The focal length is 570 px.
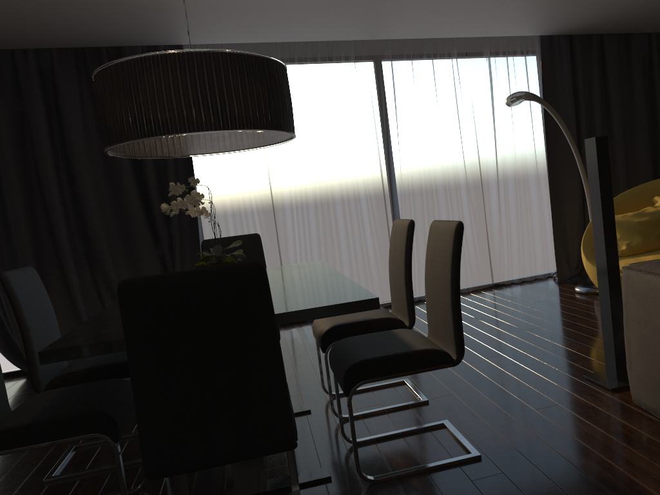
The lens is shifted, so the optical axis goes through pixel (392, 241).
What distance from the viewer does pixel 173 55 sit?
6.85ft

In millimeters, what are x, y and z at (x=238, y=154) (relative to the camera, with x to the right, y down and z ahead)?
(-1405, -797, 5167)

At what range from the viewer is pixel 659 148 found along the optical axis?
249 inches

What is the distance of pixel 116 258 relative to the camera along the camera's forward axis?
15.5 ft

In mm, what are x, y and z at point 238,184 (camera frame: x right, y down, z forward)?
(-1402, -526, 5158)

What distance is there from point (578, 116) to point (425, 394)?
3.98 m

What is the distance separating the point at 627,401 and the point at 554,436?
51 cm

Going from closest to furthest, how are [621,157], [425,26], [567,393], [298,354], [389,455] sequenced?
[389,455] < [567,393] < [298,354] < [425,26] < [621,157]

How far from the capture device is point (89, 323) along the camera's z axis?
2.10 m

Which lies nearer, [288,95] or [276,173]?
[288,95]

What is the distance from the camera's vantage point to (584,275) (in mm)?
6193

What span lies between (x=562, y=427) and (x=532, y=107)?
4427 mm

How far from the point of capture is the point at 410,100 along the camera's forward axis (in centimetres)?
567

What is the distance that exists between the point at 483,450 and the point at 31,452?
2339mm

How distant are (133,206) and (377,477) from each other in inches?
137

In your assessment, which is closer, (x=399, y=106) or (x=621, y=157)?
(x=399, y=106)

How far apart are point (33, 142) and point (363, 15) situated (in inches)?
108

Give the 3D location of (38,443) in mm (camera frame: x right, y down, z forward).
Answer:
(-1183, 673, 1896)

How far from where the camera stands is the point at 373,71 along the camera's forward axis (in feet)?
18.2

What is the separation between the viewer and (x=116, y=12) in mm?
3711

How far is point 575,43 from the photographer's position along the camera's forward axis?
5865mm

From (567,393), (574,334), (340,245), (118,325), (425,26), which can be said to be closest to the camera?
(118,325)
